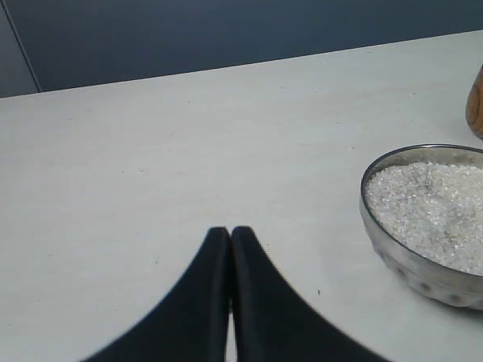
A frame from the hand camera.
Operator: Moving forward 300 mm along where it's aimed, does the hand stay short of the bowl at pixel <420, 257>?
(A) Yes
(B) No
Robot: (B)
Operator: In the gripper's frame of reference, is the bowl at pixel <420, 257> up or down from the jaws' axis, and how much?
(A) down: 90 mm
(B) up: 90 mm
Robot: (A)
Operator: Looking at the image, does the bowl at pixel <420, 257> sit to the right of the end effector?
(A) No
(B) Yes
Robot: (B)
